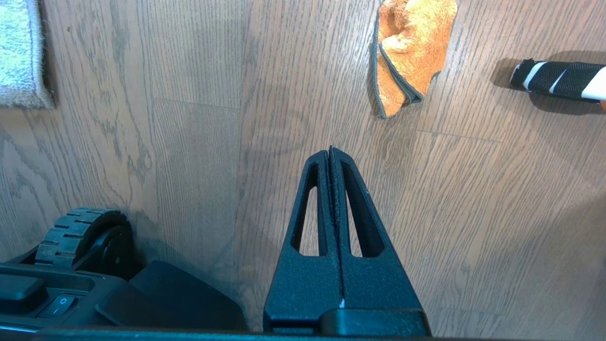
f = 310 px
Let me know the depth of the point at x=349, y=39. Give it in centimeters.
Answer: About 39.0 cm.
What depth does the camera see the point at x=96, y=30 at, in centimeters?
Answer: About 40.2 cm.
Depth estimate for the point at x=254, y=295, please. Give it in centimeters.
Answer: About 54.7 cm.
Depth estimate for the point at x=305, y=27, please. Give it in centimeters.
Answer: About 38.8 cm.
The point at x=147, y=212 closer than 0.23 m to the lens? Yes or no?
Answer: No.
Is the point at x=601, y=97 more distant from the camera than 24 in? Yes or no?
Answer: No.
